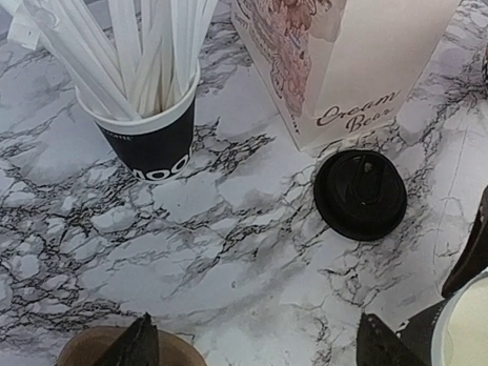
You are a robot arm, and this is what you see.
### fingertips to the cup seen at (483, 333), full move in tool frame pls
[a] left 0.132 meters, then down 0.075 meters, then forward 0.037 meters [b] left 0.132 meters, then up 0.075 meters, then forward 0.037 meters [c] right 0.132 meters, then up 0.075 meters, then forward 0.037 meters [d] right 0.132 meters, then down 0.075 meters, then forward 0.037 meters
d

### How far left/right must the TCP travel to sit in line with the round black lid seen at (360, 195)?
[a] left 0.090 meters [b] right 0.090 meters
b

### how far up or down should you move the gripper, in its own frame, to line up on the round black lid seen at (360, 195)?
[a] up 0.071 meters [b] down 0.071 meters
b

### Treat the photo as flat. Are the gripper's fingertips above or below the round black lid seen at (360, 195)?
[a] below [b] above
a

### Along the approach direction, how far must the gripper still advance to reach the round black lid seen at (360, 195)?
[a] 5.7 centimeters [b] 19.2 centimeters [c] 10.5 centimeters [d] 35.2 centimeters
b

